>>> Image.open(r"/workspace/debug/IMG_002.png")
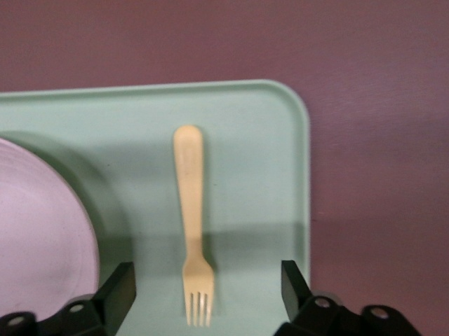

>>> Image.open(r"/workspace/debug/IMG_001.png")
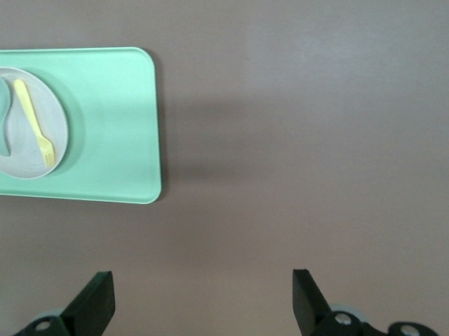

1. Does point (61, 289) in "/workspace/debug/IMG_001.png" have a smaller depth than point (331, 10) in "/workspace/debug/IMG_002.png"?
No.
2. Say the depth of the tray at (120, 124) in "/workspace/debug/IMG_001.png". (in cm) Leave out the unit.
51.9
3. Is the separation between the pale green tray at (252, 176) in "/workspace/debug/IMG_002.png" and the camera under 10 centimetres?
No.
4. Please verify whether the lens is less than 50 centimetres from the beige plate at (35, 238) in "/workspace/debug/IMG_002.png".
Yes.
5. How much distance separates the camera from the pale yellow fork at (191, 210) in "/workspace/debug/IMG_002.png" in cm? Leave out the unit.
20.9
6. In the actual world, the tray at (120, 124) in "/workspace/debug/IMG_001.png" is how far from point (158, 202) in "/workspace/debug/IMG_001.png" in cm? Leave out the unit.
15.5
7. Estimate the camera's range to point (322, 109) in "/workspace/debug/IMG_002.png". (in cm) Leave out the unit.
20.5
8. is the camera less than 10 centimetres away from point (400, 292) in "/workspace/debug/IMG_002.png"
No.
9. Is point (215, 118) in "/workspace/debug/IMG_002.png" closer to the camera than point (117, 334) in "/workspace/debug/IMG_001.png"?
Yes.
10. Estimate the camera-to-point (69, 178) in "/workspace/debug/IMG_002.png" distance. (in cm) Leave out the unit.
21.5
